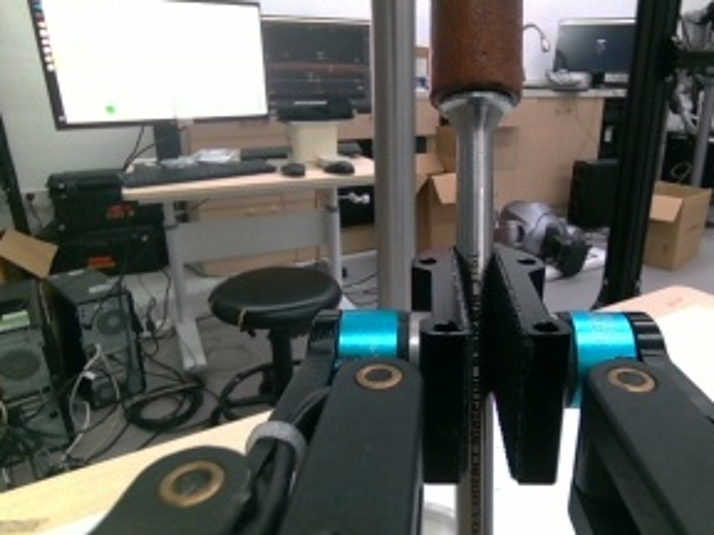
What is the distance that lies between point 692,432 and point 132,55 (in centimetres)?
180.0

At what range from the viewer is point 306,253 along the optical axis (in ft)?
7.91

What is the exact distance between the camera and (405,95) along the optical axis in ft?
0.75

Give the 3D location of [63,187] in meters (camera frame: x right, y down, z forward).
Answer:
(-1.291, -0.358, 2.553)

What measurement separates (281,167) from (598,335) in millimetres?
1772

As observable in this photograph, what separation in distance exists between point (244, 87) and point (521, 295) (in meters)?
1.86

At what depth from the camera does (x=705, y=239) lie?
3.19 metres

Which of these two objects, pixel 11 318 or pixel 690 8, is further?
pixel 11 318

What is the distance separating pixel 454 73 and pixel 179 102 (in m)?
1.77

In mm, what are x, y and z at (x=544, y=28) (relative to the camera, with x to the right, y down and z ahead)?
(1200, -1535, 3319)

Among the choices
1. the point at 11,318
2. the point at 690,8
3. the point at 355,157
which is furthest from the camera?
the point at 355,157

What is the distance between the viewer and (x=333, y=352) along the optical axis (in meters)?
0.08

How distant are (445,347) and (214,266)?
96.55 inches

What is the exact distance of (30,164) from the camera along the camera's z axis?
265.6 centimetres

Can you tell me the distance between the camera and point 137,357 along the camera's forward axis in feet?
5.59

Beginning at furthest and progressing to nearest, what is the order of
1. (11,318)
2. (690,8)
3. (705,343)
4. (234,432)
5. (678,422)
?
(11,318)
(690,8)
(705,343)
(234,432)
(678,422)

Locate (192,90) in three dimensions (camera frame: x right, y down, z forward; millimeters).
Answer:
(-499, -545, 1722)

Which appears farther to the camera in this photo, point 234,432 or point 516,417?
point 234,432

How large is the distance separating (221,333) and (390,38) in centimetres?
202.8

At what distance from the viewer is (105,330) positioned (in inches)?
64.03

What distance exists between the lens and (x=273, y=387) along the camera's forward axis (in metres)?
1.53

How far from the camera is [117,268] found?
271.6 centimetres
